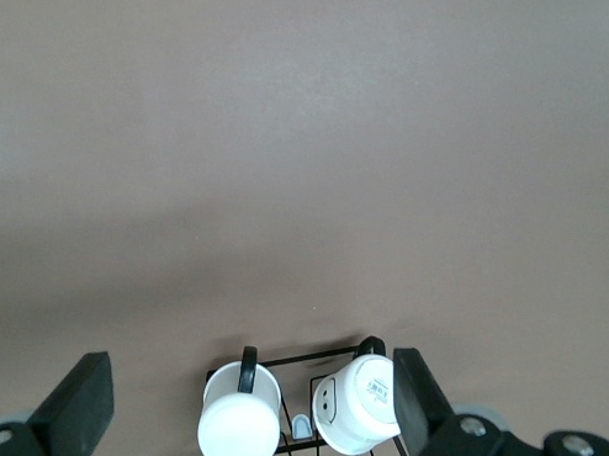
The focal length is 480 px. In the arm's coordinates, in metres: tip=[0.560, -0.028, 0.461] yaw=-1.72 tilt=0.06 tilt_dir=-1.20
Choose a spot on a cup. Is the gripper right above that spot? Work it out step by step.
Cup: pixel (242, 397)
Where the gripper would land: (256, 199)
Offset right in the image ~ -0.019 m
Offset up in the image ~ -0.195 m
Image right, in the arm's axes = (cos(yaw), sin(yaw)) = (cos(-1.72), sin(-1.72)) = (-0.149, -0.989)
Image up, in the arm's axes = (-sin(yaw), cos(yaw)) = (0.989, -0.149)
Move = offset right * image right + offset up * image up = -0.019 * (-0.149, -0.989) + (-0.195) * (0.989, -0.149) = (-0.190, 0.048) m
New position = tip + move = (0.560, -0.028) + (-0.190, 0.048) = (0.370, 0.020) m
Length of the move = sqrt((-0.190)**2 + 0.048**2) = 0.196 m
Lined up (within 0.02 m)? 0.196 >= 0.02, so no
